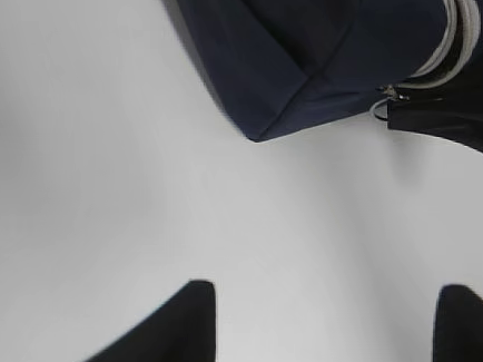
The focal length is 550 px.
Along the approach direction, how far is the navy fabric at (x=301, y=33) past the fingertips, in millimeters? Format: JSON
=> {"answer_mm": 185}
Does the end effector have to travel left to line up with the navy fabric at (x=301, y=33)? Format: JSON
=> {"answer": true}
